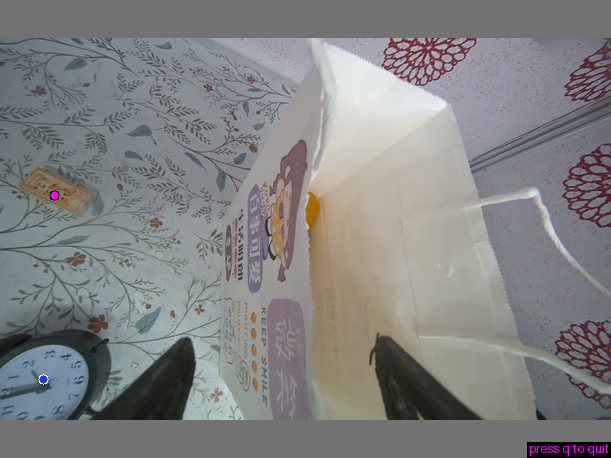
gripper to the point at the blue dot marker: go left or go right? left
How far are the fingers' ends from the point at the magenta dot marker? 0.324 metres
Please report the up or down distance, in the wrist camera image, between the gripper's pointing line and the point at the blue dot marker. down 0.124 metres
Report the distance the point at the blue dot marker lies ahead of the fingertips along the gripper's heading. 0.061 metres
